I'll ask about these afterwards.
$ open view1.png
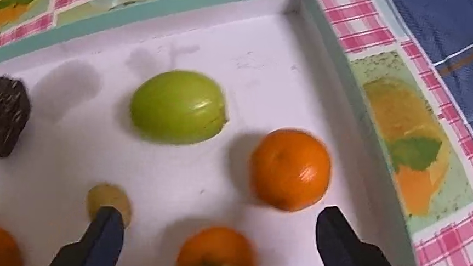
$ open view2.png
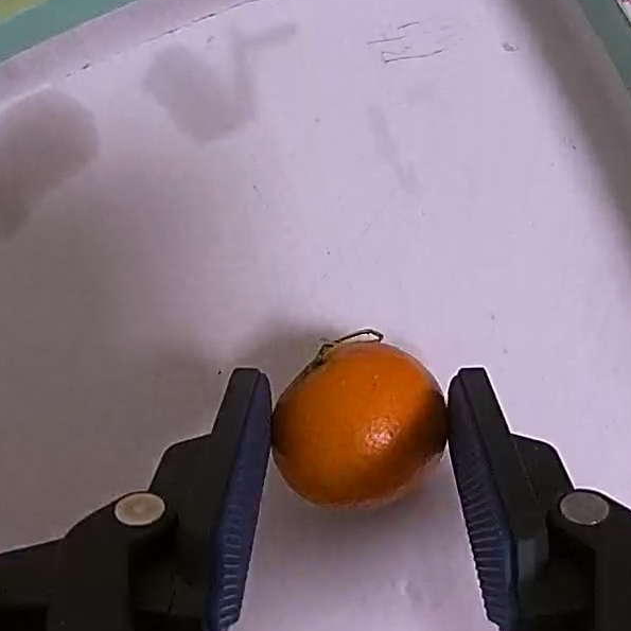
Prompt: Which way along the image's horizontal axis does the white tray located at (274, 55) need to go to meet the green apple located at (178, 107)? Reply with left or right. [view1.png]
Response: left

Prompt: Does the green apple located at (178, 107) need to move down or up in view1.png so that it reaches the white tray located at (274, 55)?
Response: up

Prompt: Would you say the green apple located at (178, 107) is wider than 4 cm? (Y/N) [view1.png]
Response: Y

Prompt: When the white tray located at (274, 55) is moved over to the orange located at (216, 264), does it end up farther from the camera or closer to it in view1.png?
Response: closer

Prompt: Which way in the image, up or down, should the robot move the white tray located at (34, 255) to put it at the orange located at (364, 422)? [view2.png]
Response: down

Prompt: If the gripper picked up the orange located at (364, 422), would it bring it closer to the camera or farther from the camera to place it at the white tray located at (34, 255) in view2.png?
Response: farther

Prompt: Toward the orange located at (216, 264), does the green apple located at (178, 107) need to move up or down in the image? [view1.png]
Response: down

